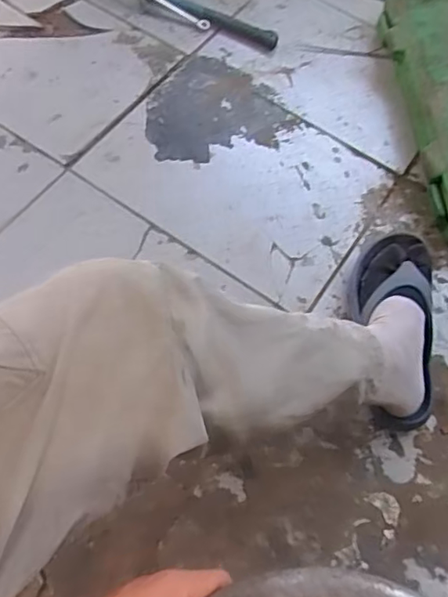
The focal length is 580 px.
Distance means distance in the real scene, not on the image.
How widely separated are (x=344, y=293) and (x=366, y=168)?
0.704ft

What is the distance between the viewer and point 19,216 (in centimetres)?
79.4

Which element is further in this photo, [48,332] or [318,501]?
[318,501]

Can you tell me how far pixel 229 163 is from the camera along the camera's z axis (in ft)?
2.83

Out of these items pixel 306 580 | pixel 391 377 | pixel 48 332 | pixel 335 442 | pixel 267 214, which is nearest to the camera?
pixel 48 332

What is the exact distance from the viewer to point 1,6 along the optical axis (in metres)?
0.96

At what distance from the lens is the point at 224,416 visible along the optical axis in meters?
0.46

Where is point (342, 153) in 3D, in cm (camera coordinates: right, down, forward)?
(18.0, -22.0, 87.2)

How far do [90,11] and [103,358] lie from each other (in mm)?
840

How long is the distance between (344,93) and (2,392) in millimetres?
769

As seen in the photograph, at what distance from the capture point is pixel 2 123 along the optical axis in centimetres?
86.2

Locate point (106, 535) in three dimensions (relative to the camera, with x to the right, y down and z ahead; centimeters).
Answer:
(-12.7, 25.4, 64.1)

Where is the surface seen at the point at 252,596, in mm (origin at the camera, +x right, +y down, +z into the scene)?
(18, 184, 372)

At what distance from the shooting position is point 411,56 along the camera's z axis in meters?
0.88

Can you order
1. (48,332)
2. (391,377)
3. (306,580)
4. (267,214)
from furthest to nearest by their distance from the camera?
1. (267,214)
2. (391,377)
3. (306,580)
4. (48,332)

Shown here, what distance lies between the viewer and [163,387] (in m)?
0.38

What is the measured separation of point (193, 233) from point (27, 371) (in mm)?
497

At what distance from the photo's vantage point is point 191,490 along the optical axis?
0.67 m

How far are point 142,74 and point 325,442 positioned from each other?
0.62 m

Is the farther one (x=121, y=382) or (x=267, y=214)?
(x=267, y=214)

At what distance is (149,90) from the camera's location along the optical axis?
2.944 feet

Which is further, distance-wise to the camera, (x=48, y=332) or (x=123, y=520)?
(x=123, y=520)

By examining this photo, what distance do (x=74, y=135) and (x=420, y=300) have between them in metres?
0.54
